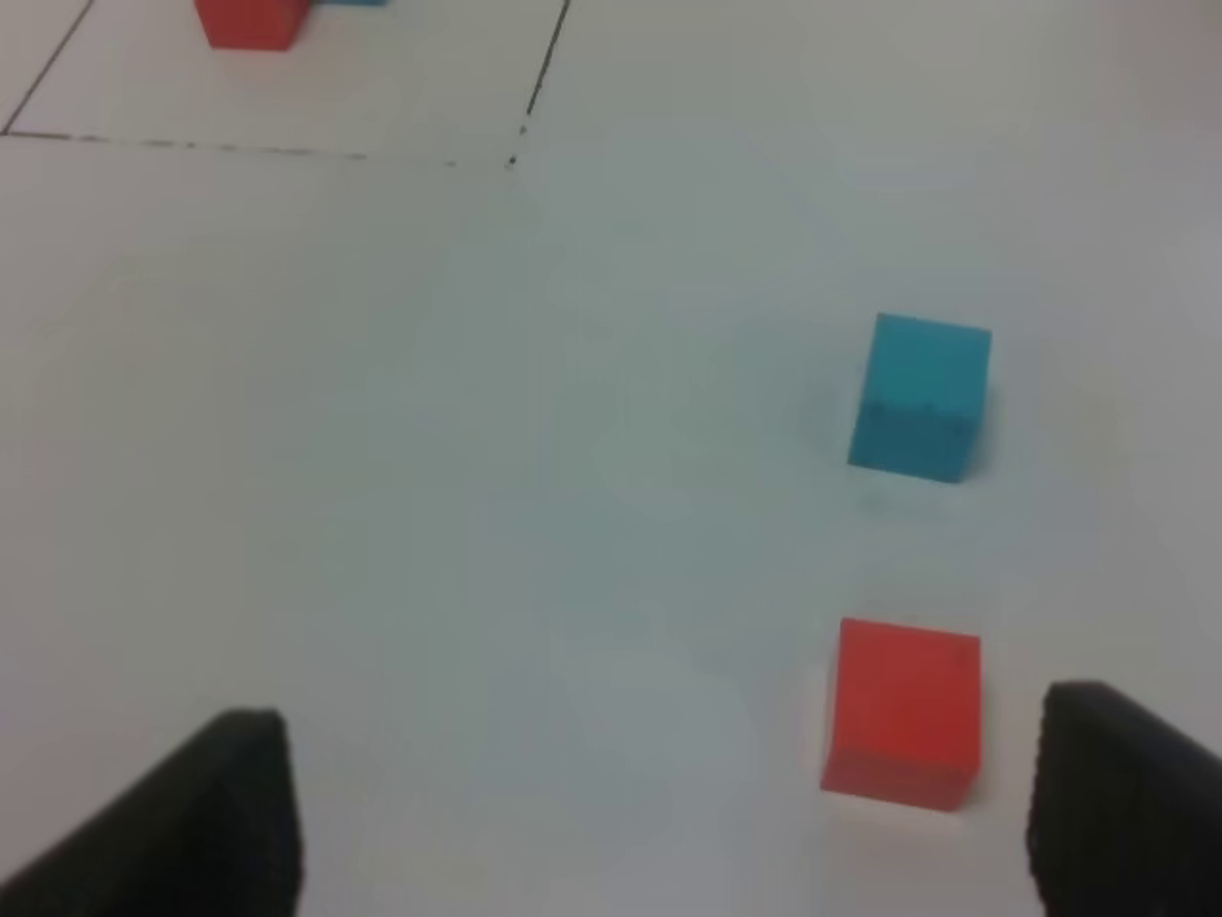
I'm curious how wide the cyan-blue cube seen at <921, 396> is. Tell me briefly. About 3.9 centimeters.
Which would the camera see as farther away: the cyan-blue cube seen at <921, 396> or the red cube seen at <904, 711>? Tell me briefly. My answer is the cyan-blue cube.
